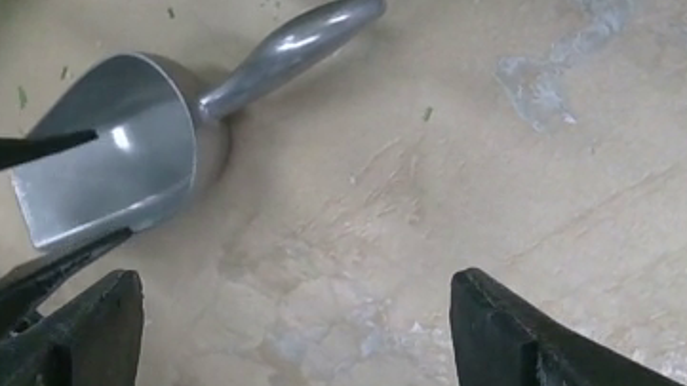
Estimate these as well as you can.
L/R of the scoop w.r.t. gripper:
left
